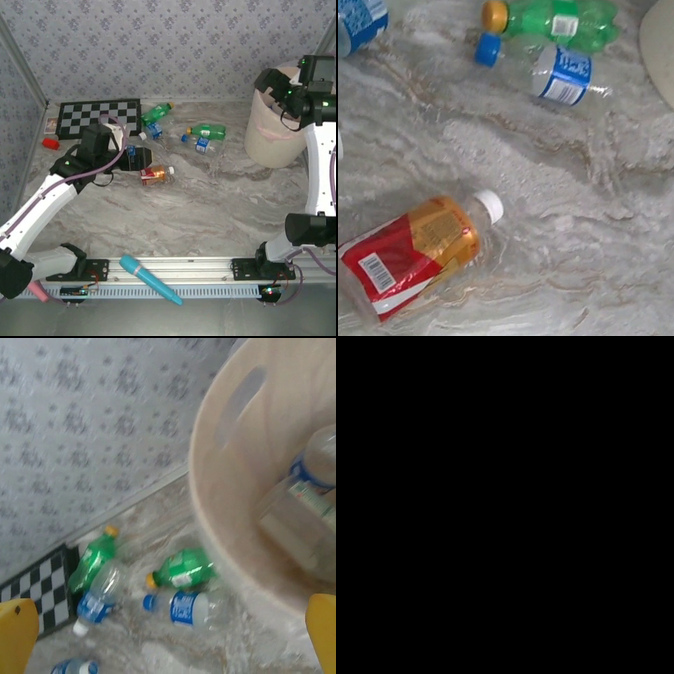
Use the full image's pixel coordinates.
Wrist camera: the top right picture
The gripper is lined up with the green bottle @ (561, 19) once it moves four centimetres to the right and six centimetres up.
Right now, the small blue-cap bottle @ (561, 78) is thirty-three centimetres from the gripper tips.
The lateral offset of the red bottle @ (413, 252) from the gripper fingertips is eight centimetres to the left.
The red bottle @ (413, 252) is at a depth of twenty-six centimetres.
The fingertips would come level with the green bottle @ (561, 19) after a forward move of thirty-seven centimetres.
